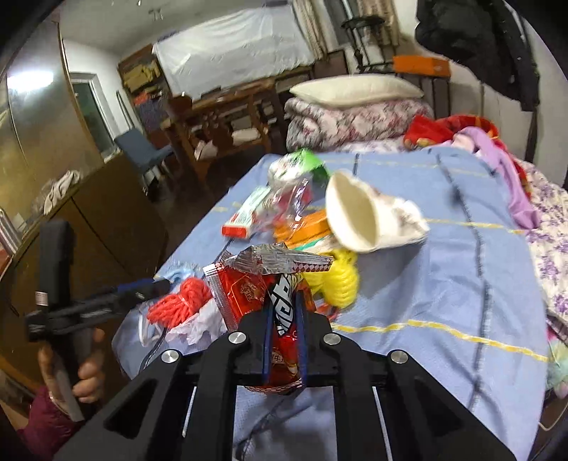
Depth comparison between the spot at pixel column 160, row 329 and the spot at pixel column 436, row 265: which is farther?
A: the spot at pixel column 160, row 329
B: the spot at pixel column 436, row 265
A
distance camera the spot at pixel column 149, row 256
A: 38.6 inches
B: 84.4 inches
C: 17.7 inches
D: 184.6 inches
A
Looking at this photo, is the spot at pixel column 405, row 298 or the spot at pixel column 462, row 145 farther from where the picture was taken?
A: the spot at pixel column 462, row 145
B: the spot at pixel column 405, row 298
A
What's the camera depth reading for the spot at pixel column 196, row 109?
A: 31.5 inches
B: 21.5 inches
A
Measure the spot at pixel column 149, row 256 to the spot at pixel column 196, row 109, straight line.
A: 51.1 inches
B: 17.6 inches
C: 30.0 inches
C
What distance is the spot at pixel column 290, row 146 from the camera at?
A: 16.4 inches
B: 46.7 inches
C: 9.7 inches
D: 27.7 inches
B
